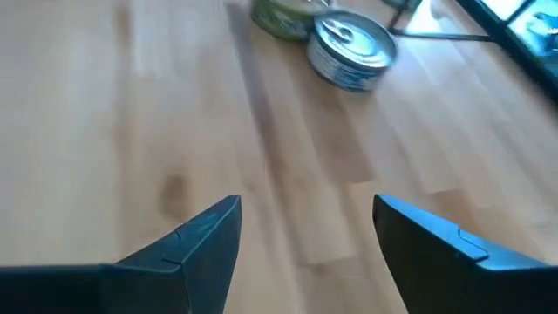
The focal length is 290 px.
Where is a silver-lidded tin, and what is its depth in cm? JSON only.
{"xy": [351, 46], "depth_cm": 26.5}
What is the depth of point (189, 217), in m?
0.173
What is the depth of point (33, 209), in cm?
15.3
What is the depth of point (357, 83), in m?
0.271
